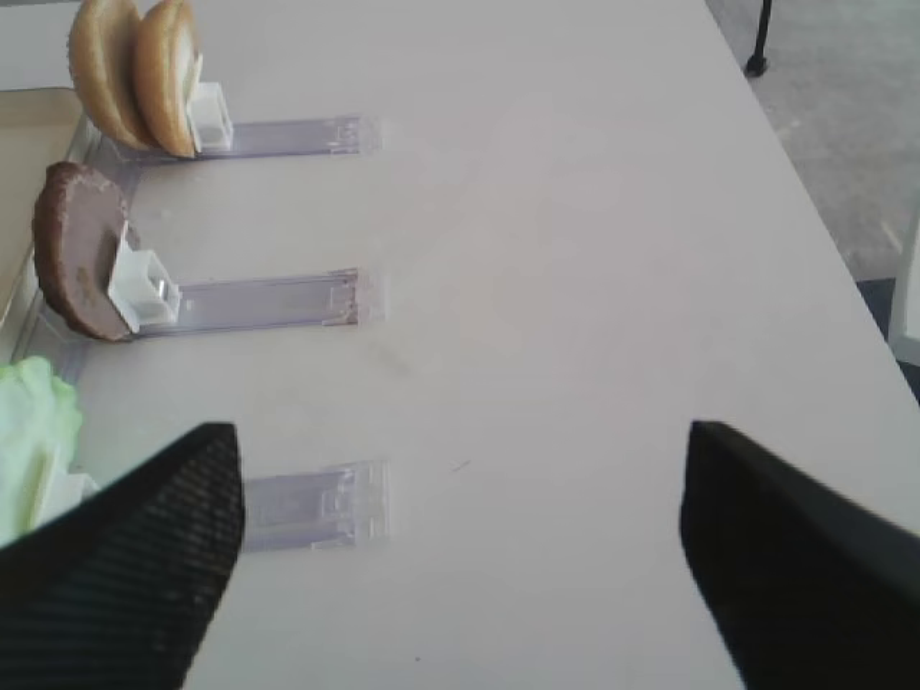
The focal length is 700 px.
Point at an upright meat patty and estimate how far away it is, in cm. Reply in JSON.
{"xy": [79, 247], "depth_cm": 31.0}
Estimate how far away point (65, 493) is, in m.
0.276
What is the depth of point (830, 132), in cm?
170.2
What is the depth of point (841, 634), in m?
0.077
